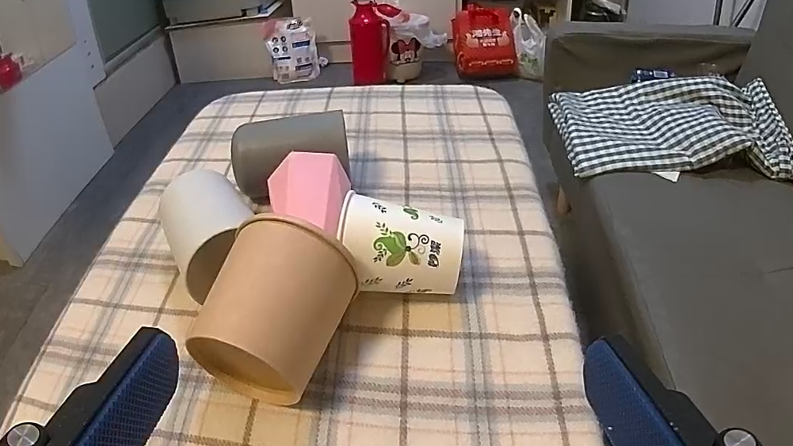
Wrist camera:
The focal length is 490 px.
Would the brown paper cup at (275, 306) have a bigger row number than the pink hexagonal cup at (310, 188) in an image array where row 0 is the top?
yes
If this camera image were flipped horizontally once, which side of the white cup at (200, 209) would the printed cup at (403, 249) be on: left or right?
left
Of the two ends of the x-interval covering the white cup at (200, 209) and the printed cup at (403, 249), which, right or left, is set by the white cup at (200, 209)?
left
